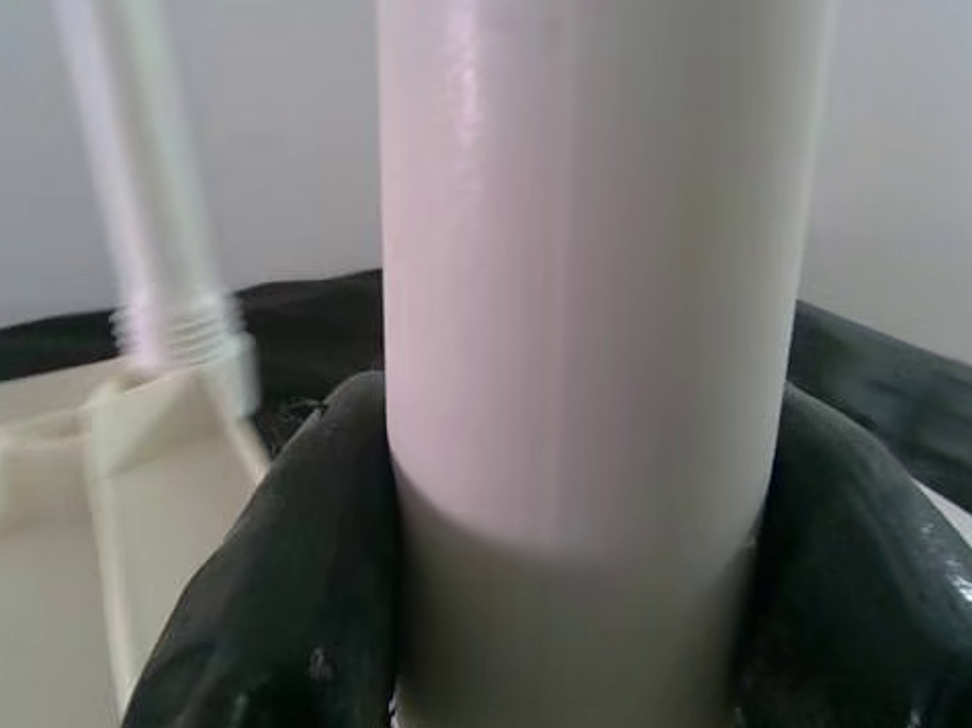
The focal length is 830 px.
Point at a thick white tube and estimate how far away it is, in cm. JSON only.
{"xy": [604, 25], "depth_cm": 5.5}
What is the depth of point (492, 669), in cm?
6.9
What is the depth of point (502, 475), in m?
0.063
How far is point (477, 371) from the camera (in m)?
0.062
